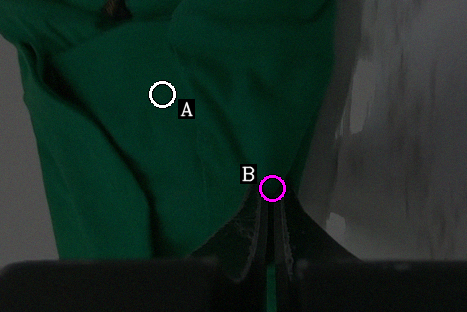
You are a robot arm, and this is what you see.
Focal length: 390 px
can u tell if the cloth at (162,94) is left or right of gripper left
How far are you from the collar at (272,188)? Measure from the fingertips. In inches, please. 0.7
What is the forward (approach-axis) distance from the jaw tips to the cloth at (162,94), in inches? 1.6
